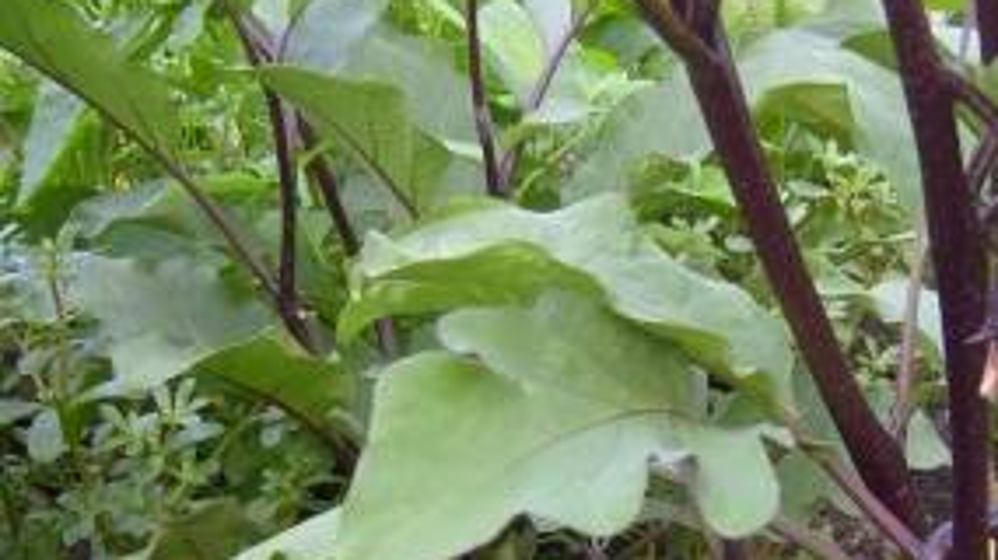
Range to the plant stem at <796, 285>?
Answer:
911 millimeters
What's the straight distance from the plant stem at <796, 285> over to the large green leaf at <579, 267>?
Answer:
84 millimeters
